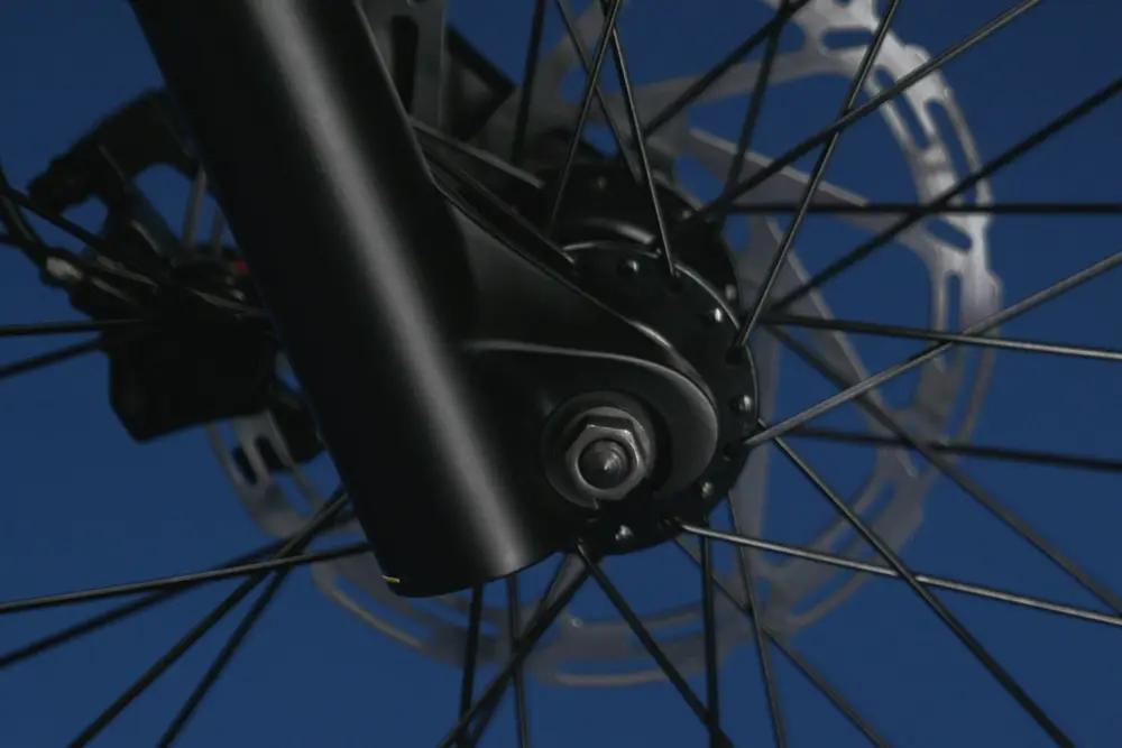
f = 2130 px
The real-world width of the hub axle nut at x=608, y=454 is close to 0.017 m.
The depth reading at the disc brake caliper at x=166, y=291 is 0.442 m.
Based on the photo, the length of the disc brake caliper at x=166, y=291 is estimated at 0.085 m.
